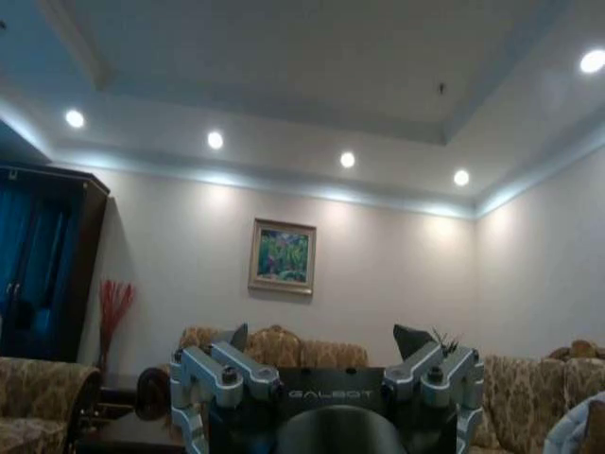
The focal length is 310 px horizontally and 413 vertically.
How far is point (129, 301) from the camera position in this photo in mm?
3543

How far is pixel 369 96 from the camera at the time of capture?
292.0 centimetres

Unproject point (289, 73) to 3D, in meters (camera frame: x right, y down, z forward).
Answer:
(-0.143, -1.065, 2.756)

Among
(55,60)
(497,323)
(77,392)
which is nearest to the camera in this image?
(77,392)

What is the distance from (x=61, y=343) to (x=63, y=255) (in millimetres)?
691

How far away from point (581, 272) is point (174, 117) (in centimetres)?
402.9

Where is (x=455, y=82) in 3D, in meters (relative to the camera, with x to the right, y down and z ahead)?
(1.309, -0.974, 2.673)

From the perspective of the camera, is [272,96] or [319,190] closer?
[272,96]

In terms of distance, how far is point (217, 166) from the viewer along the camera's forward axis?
399.0 centimetres

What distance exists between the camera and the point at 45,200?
3315 mm

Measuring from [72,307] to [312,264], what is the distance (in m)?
2.694

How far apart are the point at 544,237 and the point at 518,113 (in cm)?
102.8

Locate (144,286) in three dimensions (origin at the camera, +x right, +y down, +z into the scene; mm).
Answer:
(-1913, 487, 3615)

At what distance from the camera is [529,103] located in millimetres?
2639

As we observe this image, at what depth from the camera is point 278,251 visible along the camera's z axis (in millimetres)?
3860

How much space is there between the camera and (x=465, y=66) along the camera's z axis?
251.7 centimetres

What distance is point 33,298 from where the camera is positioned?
3.127 meters

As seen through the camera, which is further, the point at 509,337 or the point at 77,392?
the point at 509,337

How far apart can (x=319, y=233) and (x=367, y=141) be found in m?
1.099

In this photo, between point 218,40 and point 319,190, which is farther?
point 319,190

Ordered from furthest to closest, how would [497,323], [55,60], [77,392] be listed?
[497,323]
[55,60]
[77,392]

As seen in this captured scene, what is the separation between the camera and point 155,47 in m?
2.638

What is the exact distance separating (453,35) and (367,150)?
133.8cm
